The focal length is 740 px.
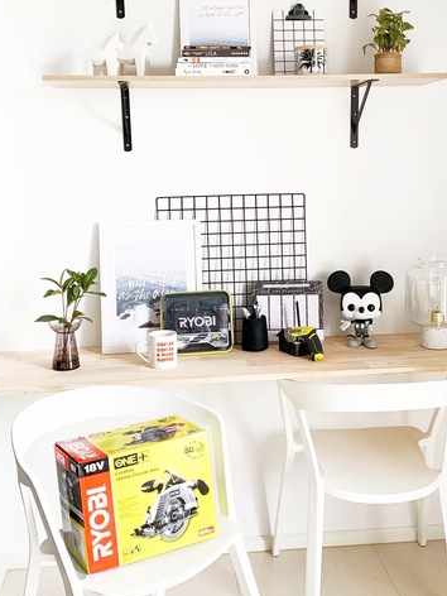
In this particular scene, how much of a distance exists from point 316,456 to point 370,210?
85cm

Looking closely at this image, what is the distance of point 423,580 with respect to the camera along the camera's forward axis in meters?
2.44

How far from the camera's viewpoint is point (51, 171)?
2.39 meters

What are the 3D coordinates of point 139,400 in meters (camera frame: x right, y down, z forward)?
(-0.23, 0.28, 2.02)

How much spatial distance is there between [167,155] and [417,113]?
86 centimetres

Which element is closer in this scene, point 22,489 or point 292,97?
point 22,489

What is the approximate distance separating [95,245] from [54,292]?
0.83 feet

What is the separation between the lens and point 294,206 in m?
2.47

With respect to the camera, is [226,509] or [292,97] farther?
[292,97]

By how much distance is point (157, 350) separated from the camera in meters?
2.20

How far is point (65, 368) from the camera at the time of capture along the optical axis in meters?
2.22

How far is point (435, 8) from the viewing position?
7.84 ft

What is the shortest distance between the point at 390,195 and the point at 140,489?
1.35 meters

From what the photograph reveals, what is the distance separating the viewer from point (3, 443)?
2506mm

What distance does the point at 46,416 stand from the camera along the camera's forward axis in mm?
1934

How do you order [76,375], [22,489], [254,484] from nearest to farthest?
[22,489] → [76,375] → [254,484]

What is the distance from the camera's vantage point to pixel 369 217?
2.50m

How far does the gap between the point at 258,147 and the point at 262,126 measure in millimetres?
67

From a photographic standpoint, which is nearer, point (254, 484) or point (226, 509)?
point (226, 509)

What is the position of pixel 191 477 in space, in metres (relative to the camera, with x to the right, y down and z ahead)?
(-0.08, 0.42, 1.78)

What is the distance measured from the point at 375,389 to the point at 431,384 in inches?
6.4

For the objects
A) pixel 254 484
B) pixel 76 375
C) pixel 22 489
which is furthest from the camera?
pixel 254 484

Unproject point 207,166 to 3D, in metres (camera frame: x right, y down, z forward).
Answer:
(-0.05, -0.44, 2.43)
